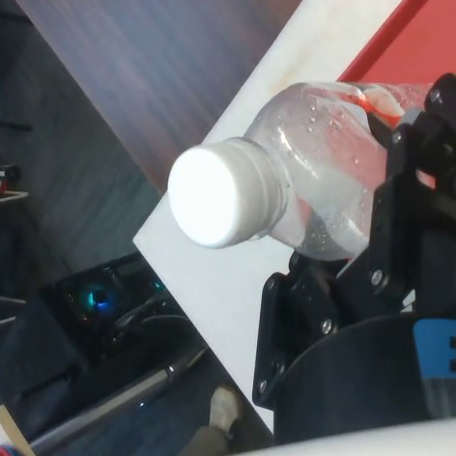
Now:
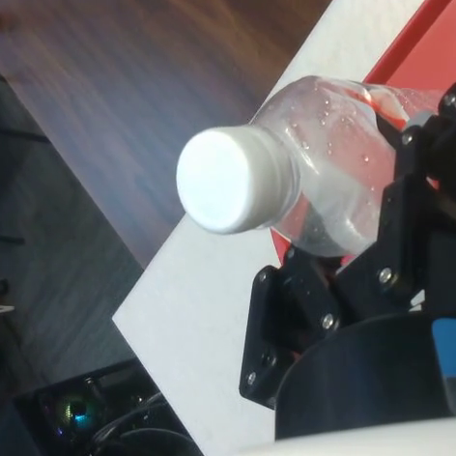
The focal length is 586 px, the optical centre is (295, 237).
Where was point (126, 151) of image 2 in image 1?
[135, 73]
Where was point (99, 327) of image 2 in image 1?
[112, 215]
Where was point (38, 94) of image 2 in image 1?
[41, 6]
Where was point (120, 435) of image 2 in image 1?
[141, 321]
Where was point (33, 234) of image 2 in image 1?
[40, 121]
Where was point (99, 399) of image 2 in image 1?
[119, 287]
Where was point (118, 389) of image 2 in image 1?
[136, 278]
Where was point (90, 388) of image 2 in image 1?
[109, 277]
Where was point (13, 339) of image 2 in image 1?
[29, 224]
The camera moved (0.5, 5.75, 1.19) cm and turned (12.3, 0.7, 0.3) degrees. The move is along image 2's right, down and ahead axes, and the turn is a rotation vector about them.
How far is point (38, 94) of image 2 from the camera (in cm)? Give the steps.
Same point in image 1: (41, 6)
Lens distortion: small
With the camera's turn undone = (41, 6) rotated by (-12.3, -0.7, -0.3) degrees = (47, 142)
Shift in y = 142 - 94 = 48 px
Pixels from centre = 142 - 237 = -95 px
Depth = (focal length * move down - pixels from centre * move ahead) / shift = (586 * 5.75 - (-95) * 1.19) / 48 = (3369.5 - (-113.05)) / 48 = 3482.55 / 48 = 72.6 cm
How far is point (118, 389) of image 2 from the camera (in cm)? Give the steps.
Same point in image 1: (136, 278)
Lens distortion: small
With the camera's turn undone = (136, 278) rotated by (-12.3, -0.7, -0.3) degrees = (122, 410)
Shift in y = 410 - 389 = 21 px
Pixels from centre = 410 - 237 = 173 px
Depth = (focal length * move down - pixels from centre * move ahead) / shift = (586 * 5.75 - 173 * 1.19) / 21 = (3369.5 - 205.87) / 21 = 3163.63 / 21 = 150.6 cm
